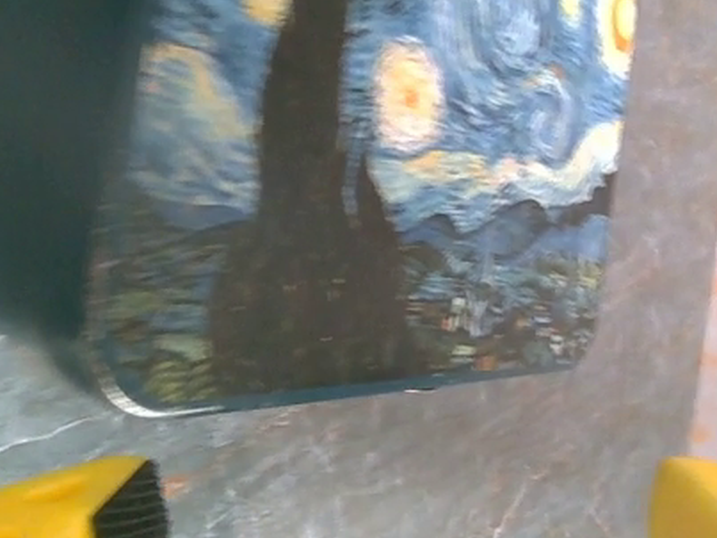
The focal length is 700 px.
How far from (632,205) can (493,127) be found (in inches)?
12.18

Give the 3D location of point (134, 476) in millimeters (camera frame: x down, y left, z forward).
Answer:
(25, 27, 88)

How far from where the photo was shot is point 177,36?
0.326 feet

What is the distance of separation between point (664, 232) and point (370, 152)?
417 mm

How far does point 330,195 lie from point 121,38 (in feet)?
0.147

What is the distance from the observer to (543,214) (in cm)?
18.9

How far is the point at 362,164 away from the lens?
13.1cm

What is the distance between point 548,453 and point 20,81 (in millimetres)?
337

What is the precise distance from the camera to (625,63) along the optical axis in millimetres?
217

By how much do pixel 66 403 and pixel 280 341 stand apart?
0.080m

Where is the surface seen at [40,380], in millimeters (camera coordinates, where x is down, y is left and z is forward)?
(26, 74, 169)

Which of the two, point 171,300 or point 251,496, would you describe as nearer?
point 171,300

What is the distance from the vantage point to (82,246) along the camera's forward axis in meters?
0.097

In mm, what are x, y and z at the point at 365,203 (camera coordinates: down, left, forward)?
(-13, -1, 134)

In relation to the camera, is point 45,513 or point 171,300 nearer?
point 45,513

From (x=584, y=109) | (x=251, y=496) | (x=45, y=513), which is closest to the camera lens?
(x=45, y=513)

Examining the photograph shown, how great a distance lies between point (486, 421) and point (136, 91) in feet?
0.873

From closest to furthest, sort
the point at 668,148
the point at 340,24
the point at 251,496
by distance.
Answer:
the point at 340,24
the point at 251,496
the point at 668,148

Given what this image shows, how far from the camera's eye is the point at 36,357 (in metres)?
0.167

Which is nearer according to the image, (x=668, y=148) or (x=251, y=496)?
(x=251, y=496)

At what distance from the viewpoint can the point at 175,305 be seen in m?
0.106

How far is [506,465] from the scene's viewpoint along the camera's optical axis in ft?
1.144

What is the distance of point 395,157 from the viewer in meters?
0.139
